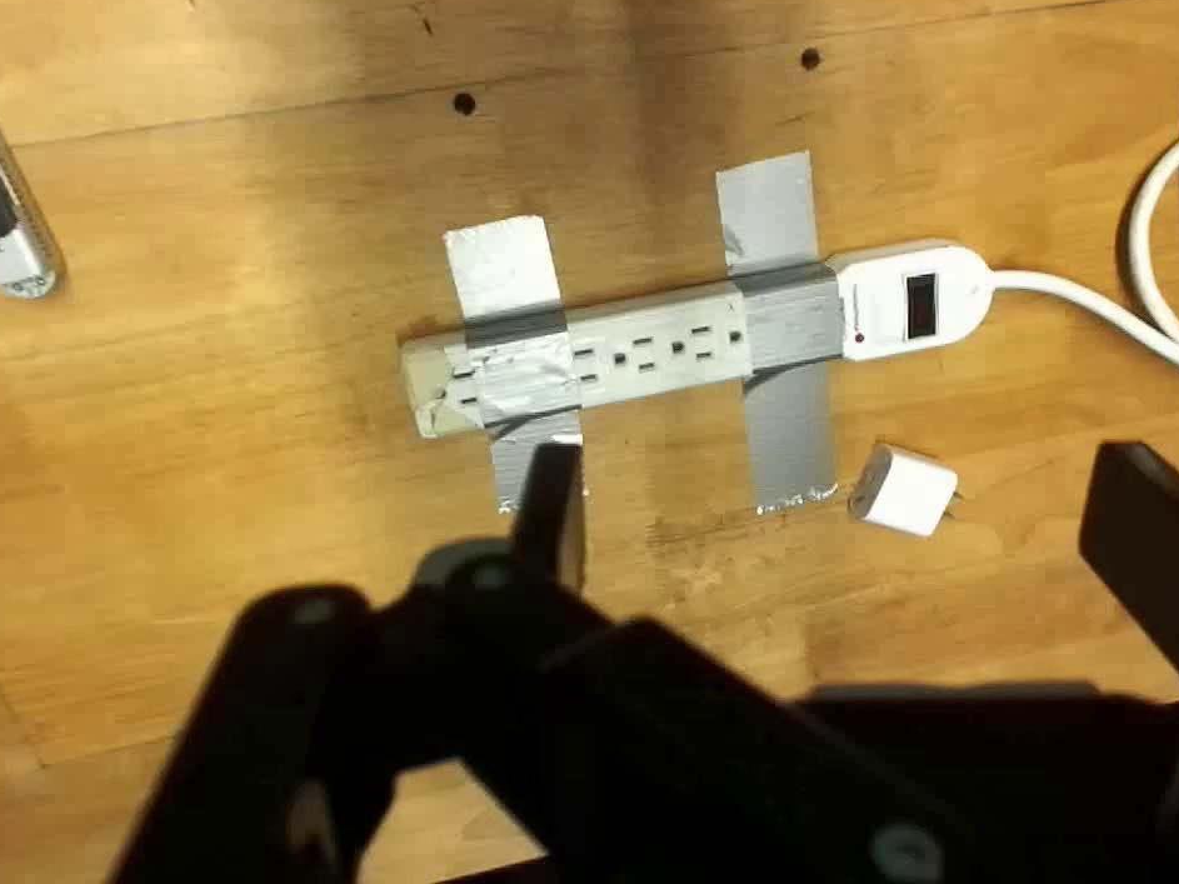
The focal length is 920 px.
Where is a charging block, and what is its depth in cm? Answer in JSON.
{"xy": [910, 490], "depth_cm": 49.8}
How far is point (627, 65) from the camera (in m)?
0.416
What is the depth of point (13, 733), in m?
0.482
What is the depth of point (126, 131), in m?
0.390
